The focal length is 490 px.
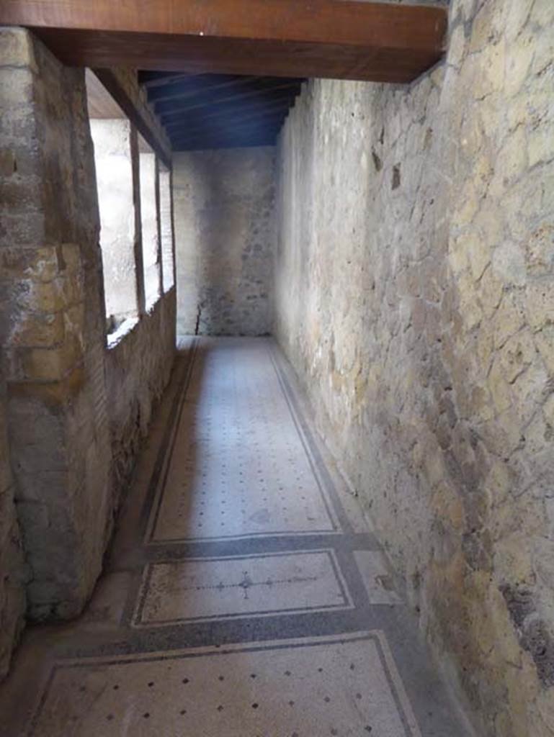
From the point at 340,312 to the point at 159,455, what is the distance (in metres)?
1.59

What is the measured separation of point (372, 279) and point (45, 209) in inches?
60.8

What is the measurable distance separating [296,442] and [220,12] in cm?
280

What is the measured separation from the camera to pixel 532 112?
46.4 inches

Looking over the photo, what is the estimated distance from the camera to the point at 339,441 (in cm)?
330

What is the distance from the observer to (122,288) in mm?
3549

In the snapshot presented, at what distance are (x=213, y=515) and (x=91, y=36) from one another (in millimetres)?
2206

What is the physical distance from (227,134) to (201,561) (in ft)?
18.9

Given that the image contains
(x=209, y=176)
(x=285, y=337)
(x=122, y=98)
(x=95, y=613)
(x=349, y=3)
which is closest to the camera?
(x=349, y=3)

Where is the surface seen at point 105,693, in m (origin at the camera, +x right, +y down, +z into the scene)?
(-0.58, 1.10, 1.67)

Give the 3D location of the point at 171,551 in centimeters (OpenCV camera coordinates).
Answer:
(-51, 90, 242)

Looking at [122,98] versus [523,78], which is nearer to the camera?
[523,78]

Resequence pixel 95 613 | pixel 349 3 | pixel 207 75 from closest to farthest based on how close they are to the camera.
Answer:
1. pixel 349 3
2. pixel 95 613
3. pixel 207 75

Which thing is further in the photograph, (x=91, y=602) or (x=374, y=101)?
(x=374, y=101)

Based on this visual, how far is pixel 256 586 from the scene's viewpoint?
2.18 metres

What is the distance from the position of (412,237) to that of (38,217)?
137cm

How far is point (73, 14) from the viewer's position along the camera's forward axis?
146 cm

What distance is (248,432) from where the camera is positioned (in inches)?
153

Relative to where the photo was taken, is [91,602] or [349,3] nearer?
[349,3]

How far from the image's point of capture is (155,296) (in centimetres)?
490

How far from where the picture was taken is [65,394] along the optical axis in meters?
1.80

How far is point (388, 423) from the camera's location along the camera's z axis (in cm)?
230

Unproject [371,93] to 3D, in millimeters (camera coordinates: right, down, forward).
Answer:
(479, -1399, 2510)
